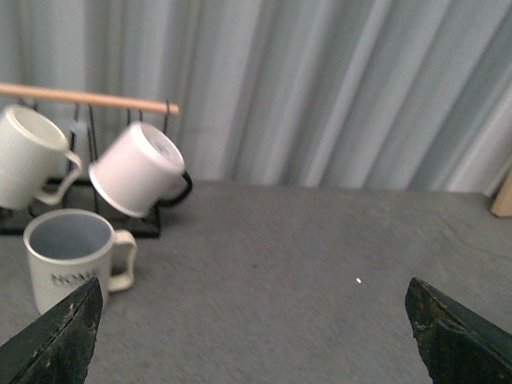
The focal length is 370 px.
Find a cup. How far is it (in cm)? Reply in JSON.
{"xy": [69, 241], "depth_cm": 41.5}
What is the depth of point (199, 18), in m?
0.587
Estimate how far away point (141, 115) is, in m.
0.496
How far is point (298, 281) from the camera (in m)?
0.522
